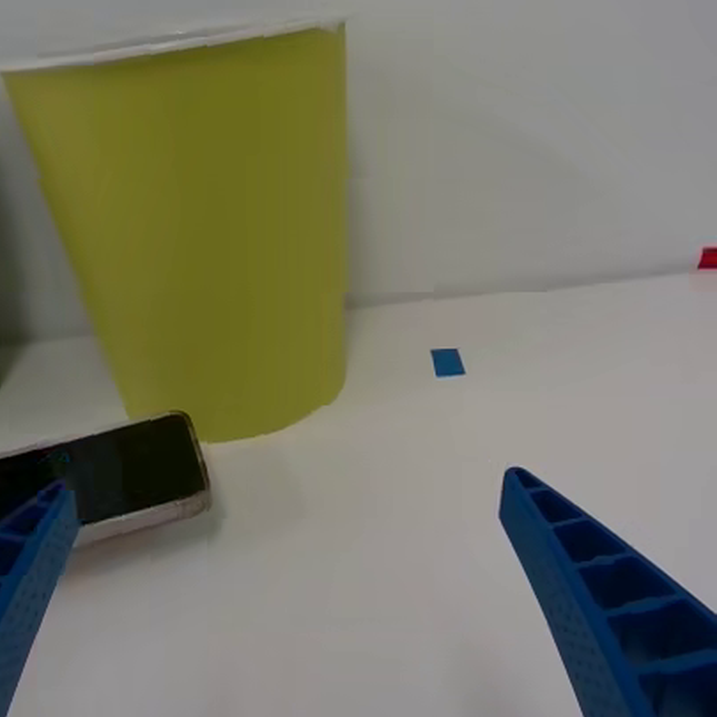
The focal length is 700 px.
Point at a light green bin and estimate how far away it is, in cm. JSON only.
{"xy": [197, 231], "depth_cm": 36.2}
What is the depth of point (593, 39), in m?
0.49
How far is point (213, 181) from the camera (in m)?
0.35
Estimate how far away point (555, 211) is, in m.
0.54
